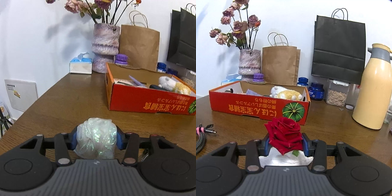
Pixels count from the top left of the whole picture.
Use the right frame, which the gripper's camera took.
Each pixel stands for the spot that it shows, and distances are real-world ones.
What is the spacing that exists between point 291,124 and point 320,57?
0.43 m

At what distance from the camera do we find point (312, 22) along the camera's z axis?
53.5 cm

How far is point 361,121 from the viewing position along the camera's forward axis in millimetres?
344

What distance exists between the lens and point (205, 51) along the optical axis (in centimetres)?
71.8

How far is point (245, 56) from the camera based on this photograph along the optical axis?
0.53 metres

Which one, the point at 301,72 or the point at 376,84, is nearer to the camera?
the point at 376,84

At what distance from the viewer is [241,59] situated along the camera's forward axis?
21.38 inches

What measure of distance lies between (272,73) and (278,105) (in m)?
0.34

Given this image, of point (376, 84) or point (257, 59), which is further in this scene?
point (257, 59)

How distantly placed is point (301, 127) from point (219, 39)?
0.59m

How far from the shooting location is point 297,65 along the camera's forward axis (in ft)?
1.93

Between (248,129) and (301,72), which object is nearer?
(248,129)

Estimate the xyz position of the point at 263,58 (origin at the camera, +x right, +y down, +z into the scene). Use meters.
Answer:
(-0.168, -0.232, 0.597)

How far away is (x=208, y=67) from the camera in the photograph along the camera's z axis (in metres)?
0.75

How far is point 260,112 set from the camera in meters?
0.30

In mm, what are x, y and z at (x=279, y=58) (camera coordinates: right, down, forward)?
(-71, -206, 556)

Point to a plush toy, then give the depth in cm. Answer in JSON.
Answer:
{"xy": [286, 94], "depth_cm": 32.2}

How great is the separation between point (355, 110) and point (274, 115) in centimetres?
30.4
